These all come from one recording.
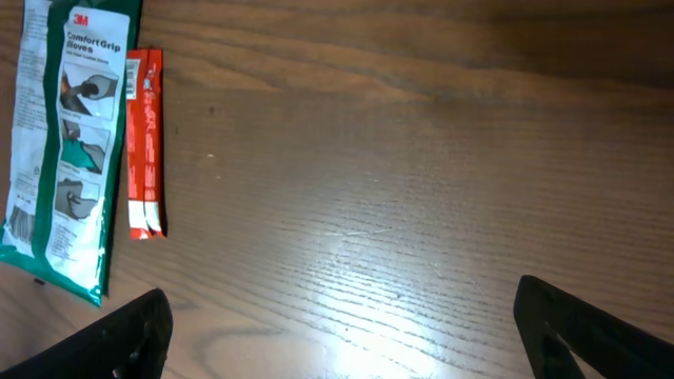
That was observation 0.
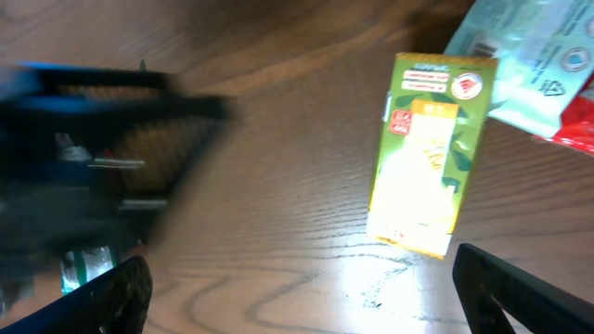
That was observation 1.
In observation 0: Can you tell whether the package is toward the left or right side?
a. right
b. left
b
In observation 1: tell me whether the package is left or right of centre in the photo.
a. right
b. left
a
